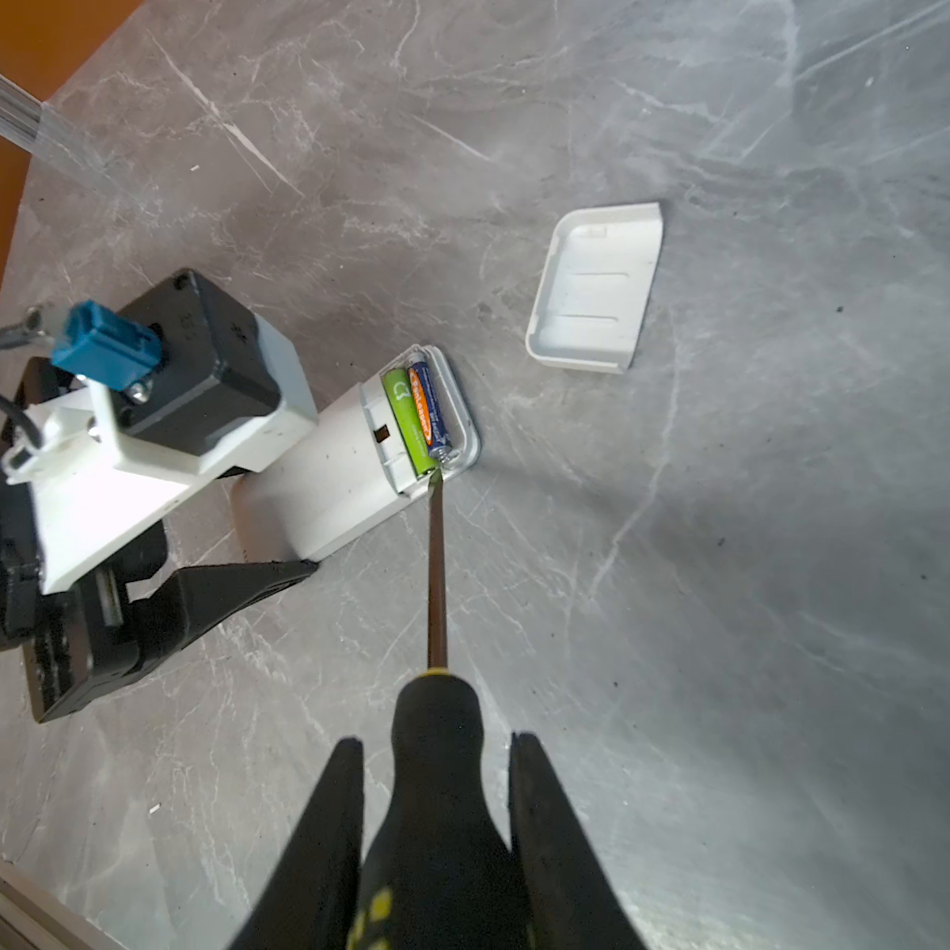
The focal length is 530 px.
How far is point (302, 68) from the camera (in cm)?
34.5
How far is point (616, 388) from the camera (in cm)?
18.8
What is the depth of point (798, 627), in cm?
14.6
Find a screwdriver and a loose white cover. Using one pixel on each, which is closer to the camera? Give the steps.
Screwdriver: at (435, 822), depth ≈ 7.1 cm
Loose white cover: at (594, 287), depth ≈ 19.7 cm
Depths: 7.1 < 19.7
Answer: screwdriver
